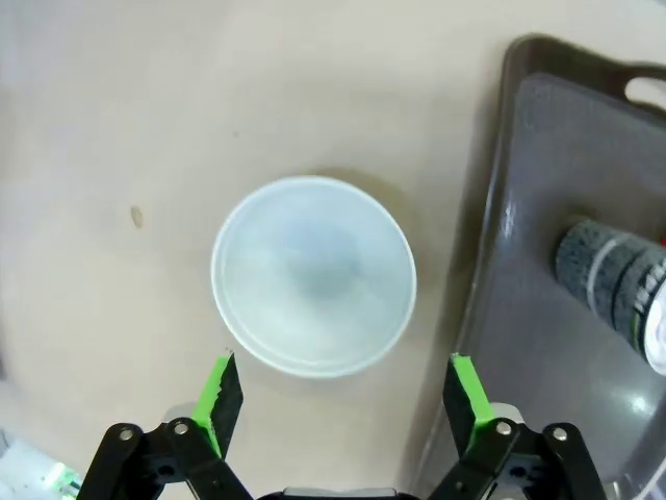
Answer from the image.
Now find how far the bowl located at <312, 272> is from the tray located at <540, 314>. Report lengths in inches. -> 6.4
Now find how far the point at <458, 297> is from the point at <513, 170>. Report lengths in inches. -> 3.6
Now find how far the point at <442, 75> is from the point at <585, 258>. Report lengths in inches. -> 5.4
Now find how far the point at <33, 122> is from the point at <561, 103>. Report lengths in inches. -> 16.3
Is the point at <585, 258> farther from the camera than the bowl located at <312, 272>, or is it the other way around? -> bowl located at <312, 272>
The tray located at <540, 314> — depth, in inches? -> 9.4
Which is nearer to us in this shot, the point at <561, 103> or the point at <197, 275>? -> point at <561, 103>
